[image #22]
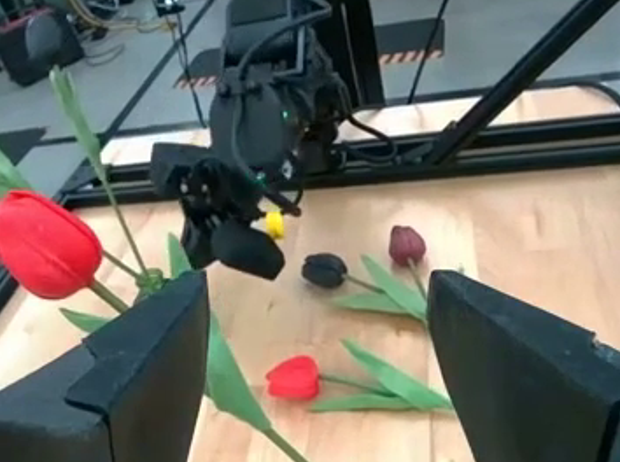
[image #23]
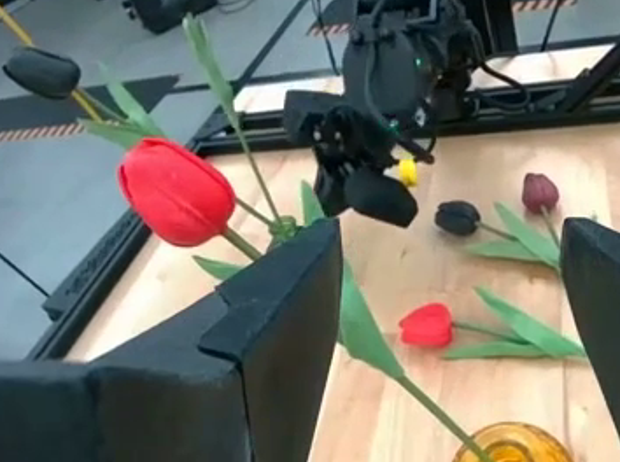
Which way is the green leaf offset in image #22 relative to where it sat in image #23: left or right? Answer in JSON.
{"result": "left"}

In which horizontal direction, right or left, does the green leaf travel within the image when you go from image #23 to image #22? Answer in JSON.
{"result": "left"}

